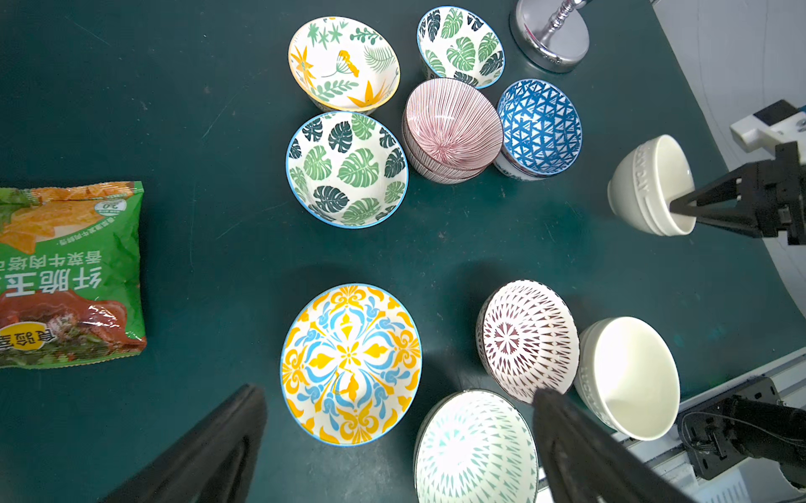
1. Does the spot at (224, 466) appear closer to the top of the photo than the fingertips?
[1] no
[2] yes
1
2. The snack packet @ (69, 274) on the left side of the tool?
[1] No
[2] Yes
2
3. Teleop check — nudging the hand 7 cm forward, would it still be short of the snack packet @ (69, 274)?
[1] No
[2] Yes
2
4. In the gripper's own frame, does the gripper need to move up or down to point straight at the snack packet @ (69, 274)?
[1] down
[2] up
1
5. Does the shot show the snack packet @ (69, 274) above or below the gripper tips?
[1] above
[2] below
1
